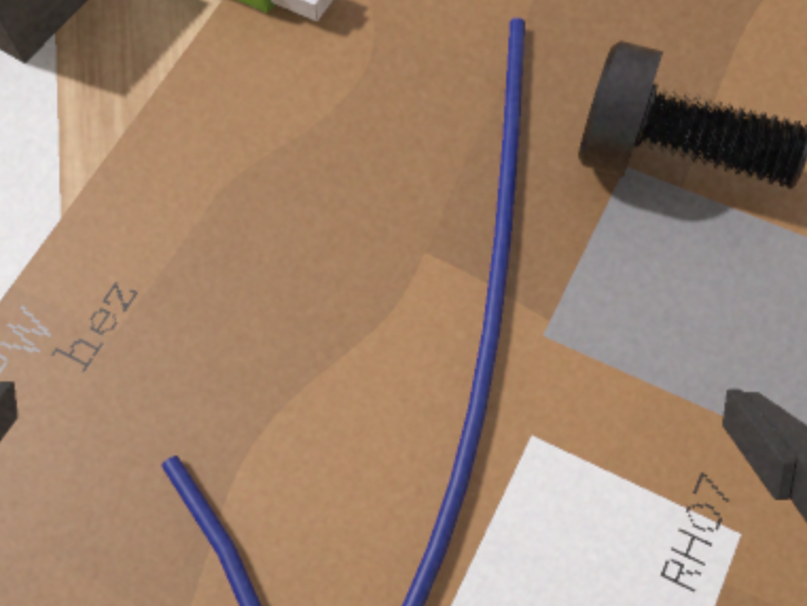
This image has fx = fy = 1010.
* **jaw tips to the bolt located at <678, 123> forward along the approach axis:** 9.2cm.
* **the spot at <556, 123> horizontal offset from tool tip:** 4.6cm to the right.
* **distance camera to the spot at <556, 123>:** 25.7cm.
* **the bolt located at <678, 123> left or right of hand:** Right.
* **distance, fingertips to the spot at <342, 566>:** 7.2cm.
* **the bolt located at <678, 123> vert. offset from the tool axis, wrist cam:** 2.6cm up.
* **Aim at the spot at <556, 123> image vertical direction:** Up.
